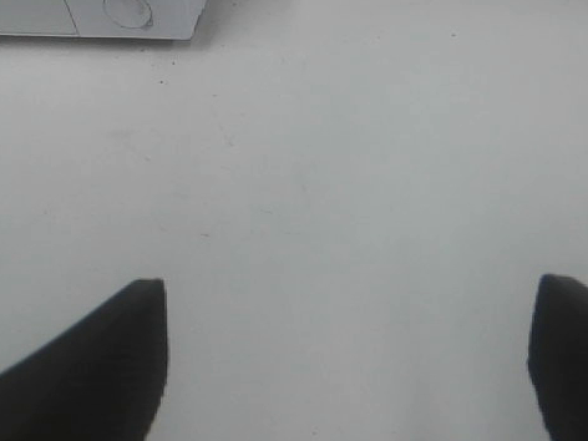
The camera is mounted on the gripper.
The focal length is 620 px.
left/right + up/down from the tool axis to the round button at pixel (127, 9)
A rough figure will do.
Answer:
Left by 17 cm, up by 1 cm.
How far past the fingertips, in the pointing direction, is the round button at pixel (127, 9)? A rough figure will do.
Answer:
About 40 cm.
